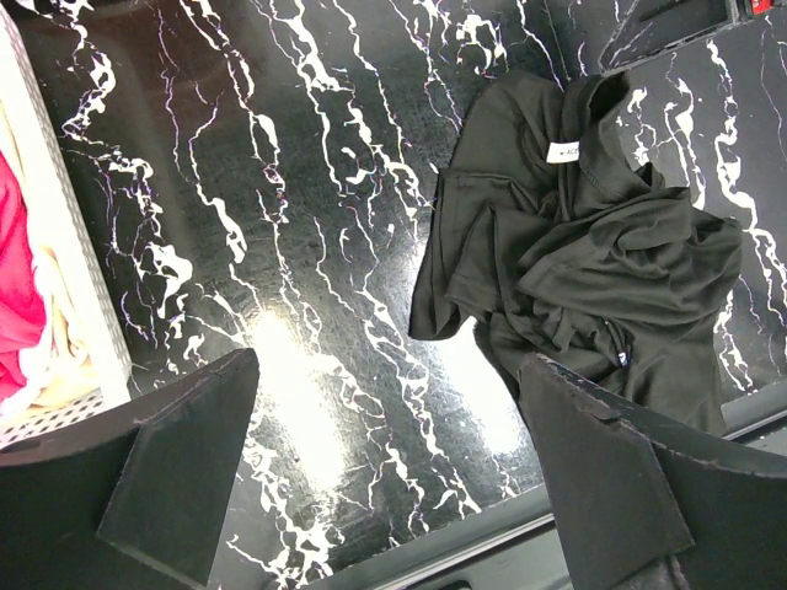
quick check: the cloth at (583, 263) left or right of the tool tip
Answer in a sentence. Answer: Relative to my fingers, the cloth at (583, 263) is on my right.
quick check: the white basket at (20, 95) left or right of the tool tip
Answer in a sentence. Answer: Relative to my fingers, the white basket at (20, 95) is on my left.
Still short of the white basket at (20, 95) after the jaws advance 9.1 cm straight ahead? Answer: Yes
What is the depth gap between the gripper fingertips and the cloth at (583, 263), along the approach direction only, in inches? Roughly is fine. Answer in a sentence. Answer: The cloth at (583, 263) lies ahead of the gripper tips, along the gripper axis, by 6 in.
